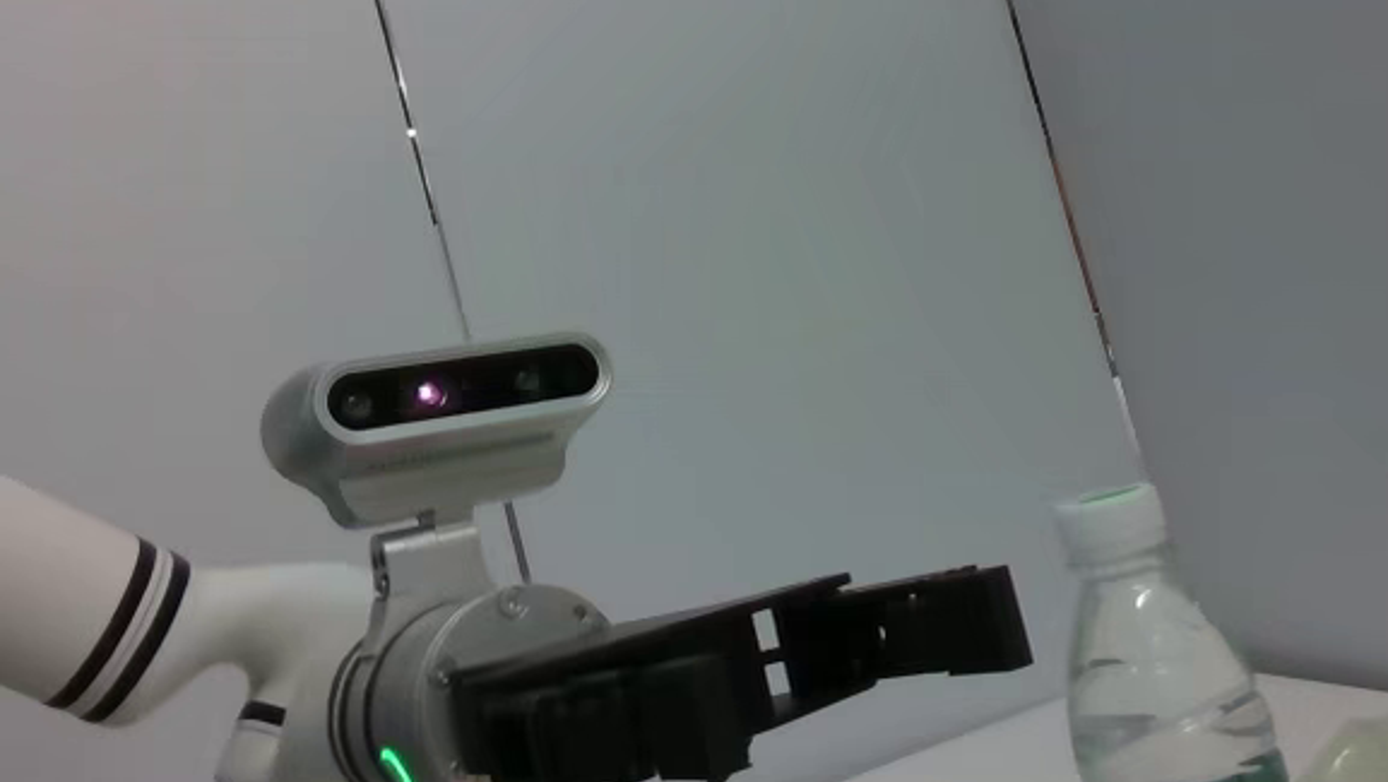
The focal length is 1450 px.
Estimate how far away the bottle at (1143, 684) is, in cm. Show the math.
Physical span ≈ 5.4 cm
Endpoints: (1066, 702), (1242, 662)
Span in the image = √((1242 − 1066)² + (702 − 662)²) = 180 px
Depth = focal length × physical span ÷ span in the image = 1450 × 5.4 ÷ 180 = 43.5 cm
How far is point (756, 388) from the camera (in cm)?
89.6
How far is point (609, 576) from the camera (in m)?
0.857
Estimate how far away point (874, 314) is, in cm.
92.5
